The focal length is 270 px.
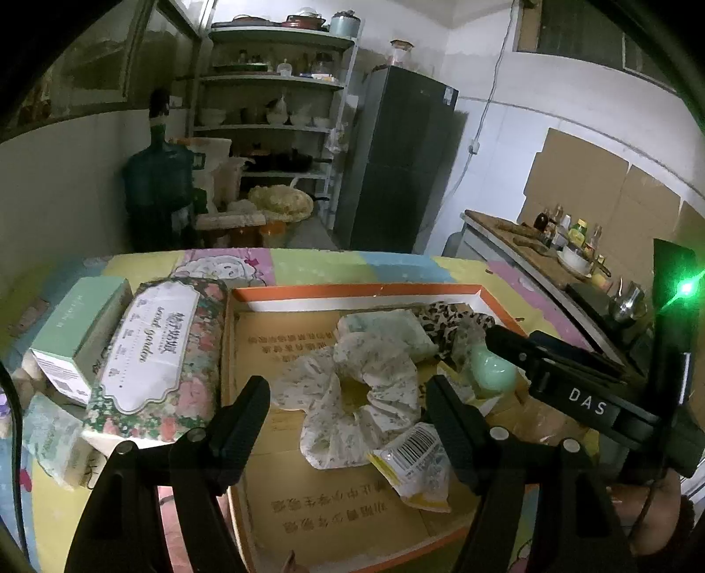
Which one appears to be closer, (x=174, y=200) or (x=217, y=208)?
(x=174, y=200)

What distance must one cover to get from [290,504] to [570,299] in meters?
0.931

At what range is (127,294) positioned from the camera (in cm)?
16.0

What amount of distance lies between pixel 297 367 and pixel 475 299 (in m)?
0.250

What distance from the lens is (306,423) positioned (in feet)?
0.490

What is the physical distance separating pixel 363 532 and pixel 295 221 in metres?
1.146

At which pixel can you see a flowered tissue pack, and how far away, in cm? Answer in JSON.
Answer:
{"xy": [154, 361], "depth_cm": 12.3}

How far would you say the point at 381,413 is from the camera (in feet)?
0.550

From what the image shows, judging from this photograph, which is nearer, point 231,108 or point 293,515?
point 293,515

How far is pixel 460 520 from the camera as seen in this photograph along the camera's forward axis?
12.8cm

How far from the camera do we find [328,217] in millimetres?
2228

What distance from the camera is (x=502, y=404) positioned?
0.212 metres

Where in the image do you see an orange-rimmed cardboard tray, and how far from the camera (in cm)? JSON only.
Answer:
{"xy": [352, 292], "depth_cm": 26.8}

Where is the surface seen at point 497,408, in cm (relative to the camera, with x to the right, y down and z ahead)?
(13.5, 9.3, 20.9)

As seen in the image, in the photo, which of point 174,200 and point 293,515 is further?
point 174,200

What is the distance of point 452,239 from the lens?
1480 millimetres

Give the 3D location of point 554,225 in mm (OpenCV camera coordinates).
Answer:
(1071, -427, 1067)

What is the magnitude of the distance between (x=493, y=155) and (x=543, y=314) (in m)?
1.620

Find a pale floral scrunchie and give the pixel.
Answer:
(361,396)

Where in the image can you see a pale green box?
(79, 331)

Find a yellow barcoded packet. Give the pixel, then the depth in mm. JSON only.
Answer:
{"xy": [417, 462], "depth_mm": 136}

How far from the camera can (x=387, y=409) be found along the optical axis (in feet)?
0.558
